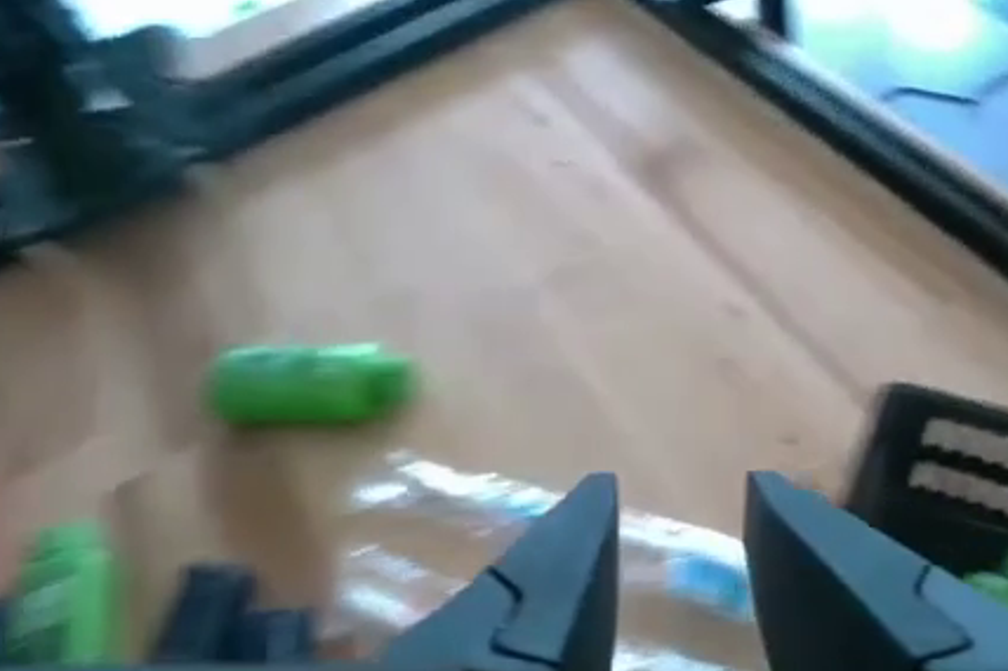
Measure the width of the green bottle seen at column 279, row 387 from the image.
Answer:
3.6 cm
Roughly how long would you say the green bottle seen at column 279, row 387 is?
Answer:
10.0 cm
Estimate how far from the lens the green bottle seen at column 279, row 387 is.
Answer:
35.2 cm
